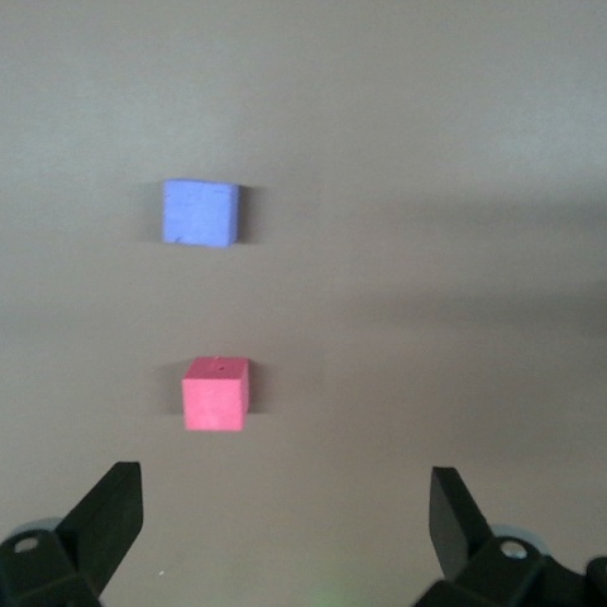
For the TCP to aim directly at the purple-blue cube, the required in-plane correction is 0.100 m left and 0.130 m up.
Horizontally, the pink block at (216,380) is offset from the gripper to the left.
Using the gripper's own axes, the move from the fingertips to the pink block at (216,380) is 0.094 m left, 0.041 m down and 0.338 m forward.
